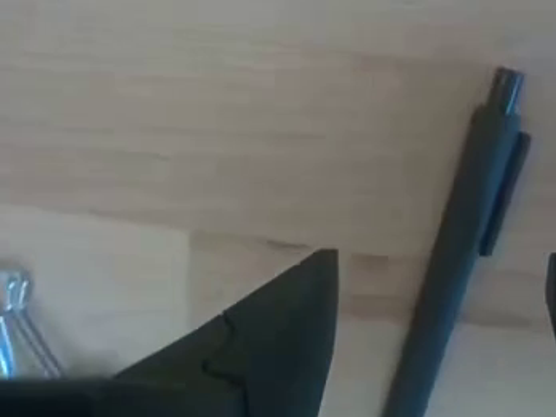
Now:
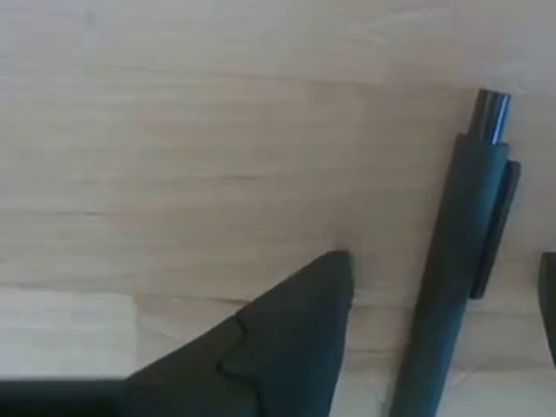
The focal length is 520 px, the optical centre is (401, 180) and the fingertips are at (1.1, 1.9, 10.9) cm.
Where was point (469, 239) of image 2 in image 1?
[480, 205]
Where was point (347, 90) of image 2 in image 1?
[386, 62]
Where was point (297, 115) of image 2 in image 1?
[342, 83]
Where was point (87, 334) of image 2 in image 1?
[148, 264]
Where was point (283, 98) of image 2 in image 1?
[333, 67]
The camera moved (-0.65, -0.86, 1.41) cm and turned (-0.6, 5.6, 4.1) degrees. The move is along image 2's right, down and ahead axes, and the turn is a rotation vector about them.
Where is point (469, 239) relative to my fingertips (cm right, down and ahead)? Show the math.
In image 1: (480, 205)
Lens distortion: small
With the camera's turn undone = (480, 205) rotated by (0.6, -5.6, -4.1) degrees = (430, 195)
Shift in y = 195 − 239 = -44 px
Pixels from centre = 195 − 180 = 15 px
Depth = (focal length × move down − pixels from centre × move ahead) / shift = (520 × (-0.86) − 15 × 1.41) / (-44) = (-447.2 − 21.15) / (-44) = -468.35 / (-44) = 10.6 cm
Right of the camera = (x − centre x) × depth / focal length = (469 − 401) × 10.6 / 520 = 1.4 cm
Down from the camera = (y − centre y) × depth / focal length = (239 − 180) × 10.6 / 520 = 1.2 cm
Offset = (right, down, depth) − fingertips = (1.4, 1.2, 10.6) − (1.1, 1.9, 10.9) = (0.3, -0.7, -0.3) cm
Between the fingers? yes
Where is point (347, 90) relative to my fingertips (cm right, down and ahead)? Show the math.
In image 1: (386, 62)
Lens distortion: small
With the camera's turn undone = (386, 62) rotated by (0.6, -5.6, -4.1) degrees = (326, 58)
Shift in y = 58 − 90 = -32 px
Pixels from centre = 58 − 180 = -122 px
Depth = (focal length × move down − pixels from centre × move ahead) / shift = (520 × (-0.86) − (-122) × 1.41) / (-32) = (-447.2 − (-172.02)) / (-32) = -275.18 / (-32) = 8.6 cm
Right of the camera = (x − centre x) × depth / focal length = (347 − 401) × 8.6 / 520 = -0.9 cm
Down from the camera = (y − centre y) × depth / focal length = (90 − 180) × 8.6 / 520 = -1.5 cm
Offset = (right, down, depth) − fingertips = (-0.9, -1.5, 8.6) − (1.1, 1.9, 10.9) = (-2.0, -3.4, -2.3) cm
Between the fingers? no
